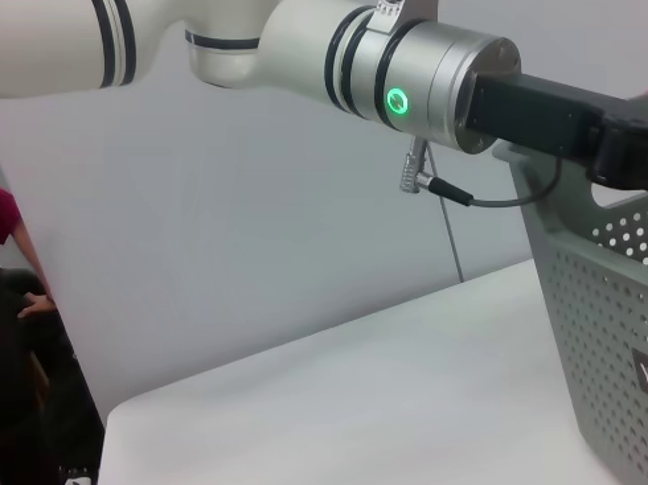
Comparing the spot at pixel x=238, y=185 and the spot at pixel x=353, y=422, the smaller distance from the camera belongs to the spot at pixel x=353, y=422.
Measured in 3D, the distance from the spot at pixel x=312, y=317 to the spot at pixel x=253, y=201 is 13.9 centimetres.
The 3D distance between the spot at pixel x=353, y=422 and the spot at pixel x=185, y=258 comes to 27.2 centimetres.
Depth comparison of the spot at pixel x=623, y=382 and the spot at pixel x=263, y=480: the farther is the spot at pixel x=263, y=480.
